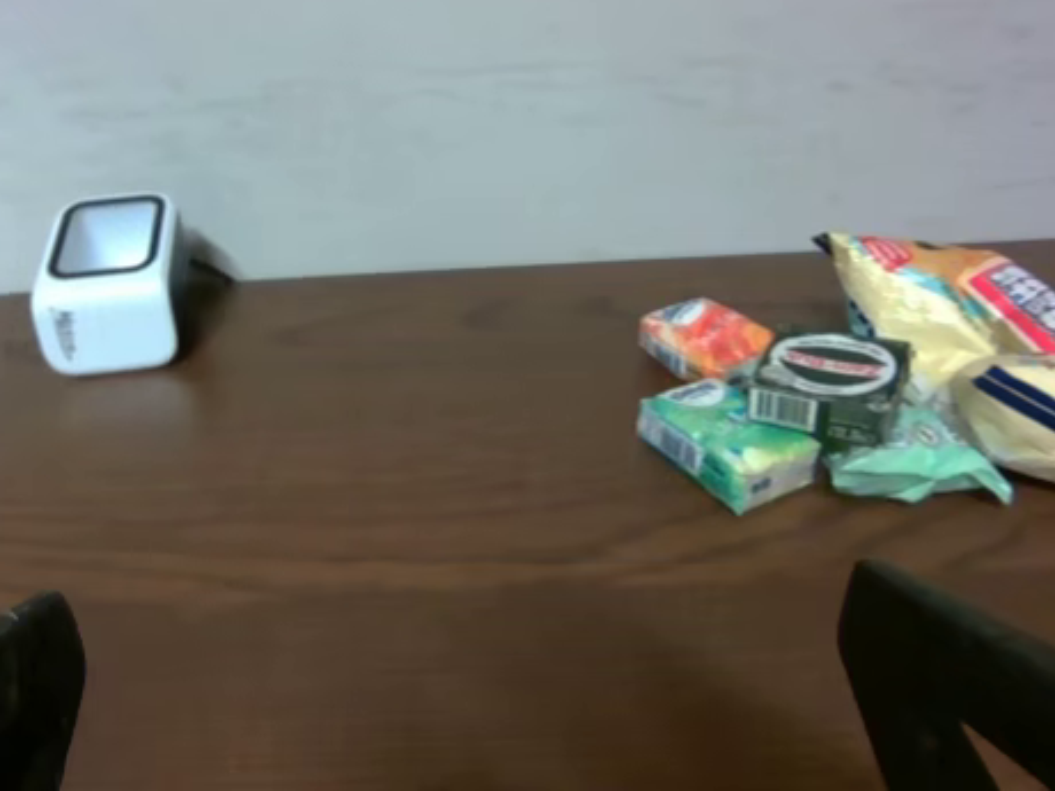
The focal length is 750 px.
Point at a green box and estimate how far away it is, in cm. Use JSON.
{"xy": [723, 452], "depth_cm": 34.9}
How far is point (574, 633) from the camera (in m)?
0.298
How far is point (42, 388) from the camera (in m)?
0.487
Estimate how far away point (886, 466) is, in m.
0.339
